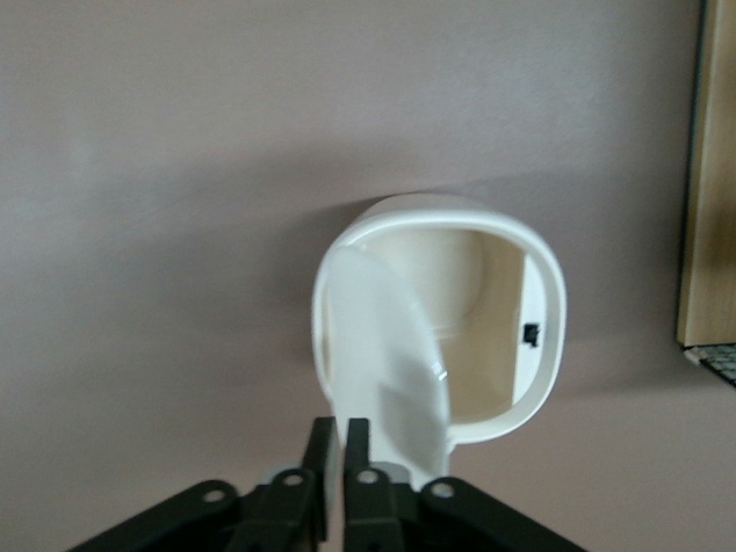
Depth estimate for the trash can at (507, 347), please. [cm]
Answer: Approx. 25.6 cm
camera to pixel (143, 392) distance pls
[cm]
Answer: Approx. 41.1 cm
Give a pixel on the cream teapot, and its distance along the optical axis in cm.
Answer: I can't spot any cream teapot.
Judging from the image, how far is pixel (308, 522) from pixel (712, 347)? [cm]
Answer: Approx. 37.7 cm
